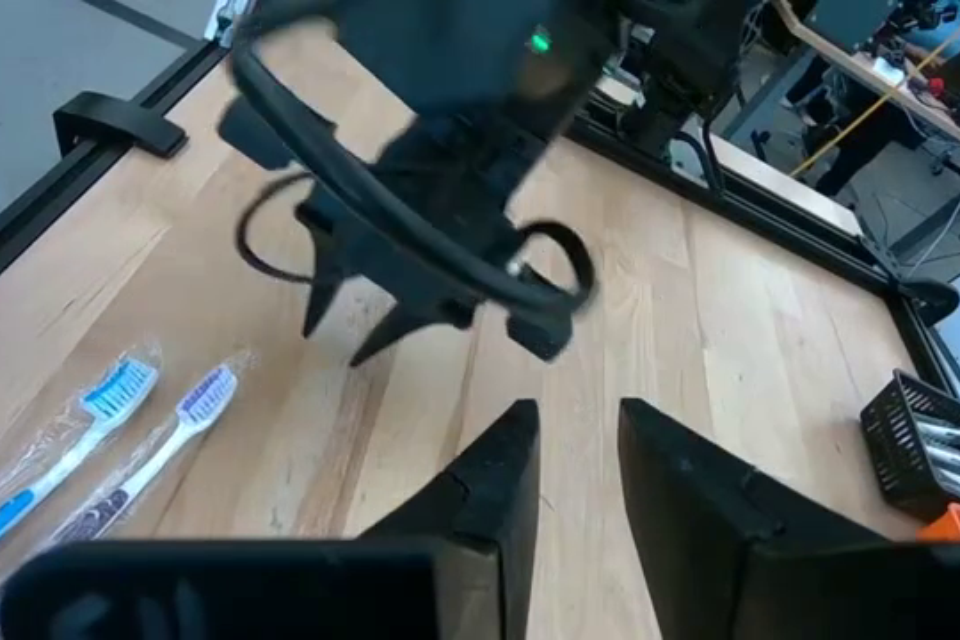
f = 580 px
Would the toothbrush at [116, 399] have a smaller row number than the blue handle at [2, 518] in an image array where row 0 is the top? Answer in JSON.
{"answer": "yes"}
Would an arrow drawn from the gripper pointing toward the toothbrush at [116, 399] aim to the left or right? Answer in JSON.
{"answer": "left"}
If this photo were placed immediately to the right of another photo, would the blue handle at [2, 518] be closer to the join than to this photo's outer edge? Answer in JSON.
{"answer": "yes"}
